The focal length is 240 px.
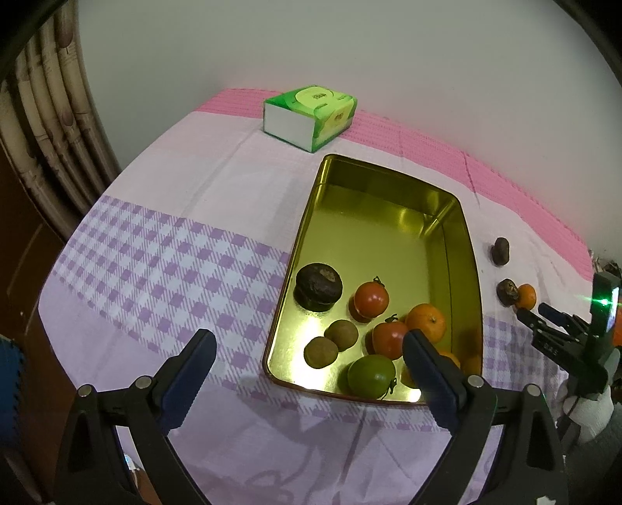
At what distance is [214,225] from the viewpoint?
23.5cm

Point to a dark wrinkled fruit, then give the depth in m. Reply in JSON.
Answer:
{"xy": [319, 286], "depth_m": 0.184}

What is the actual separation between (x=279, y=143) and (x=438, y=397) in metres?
0.352

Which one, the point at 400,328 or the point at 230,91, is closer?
the point at 400,328

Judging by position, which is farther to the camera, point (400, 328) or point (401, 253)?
point (401, 253)

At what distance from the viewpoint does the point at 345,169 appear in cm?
26.0

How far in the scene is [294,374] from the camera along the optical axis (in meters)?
0.177

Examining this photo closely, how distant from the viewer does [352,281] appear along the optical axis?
224 millimetres

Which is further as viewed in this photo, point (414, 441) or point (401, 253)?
point (401, 253)

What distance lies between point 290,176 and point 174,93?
528mm

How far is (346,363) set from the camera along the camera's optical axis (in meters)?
0.187

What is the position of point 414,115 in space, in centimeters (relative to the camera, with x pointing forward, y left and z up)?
(39.6, -21.8, 30.9)

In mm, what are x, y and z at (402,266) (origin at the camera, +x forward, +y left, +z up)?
(241, -98, -3)

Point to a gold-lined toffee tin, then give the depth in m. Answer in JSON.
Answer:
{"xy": [389, 201], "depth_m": 0.284}

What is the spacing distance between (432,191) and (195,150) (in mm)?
331

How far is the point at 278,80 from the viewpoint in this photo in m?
0.408

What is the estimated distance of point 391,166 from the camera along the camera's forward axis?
33.3 cm

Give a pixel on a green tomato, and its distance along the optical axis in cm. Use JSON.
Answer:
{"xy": [370, 377], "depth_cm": 15.3}

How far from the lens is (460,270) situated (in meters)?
0.220

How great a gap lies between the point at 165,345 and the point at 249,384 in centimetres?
8.0
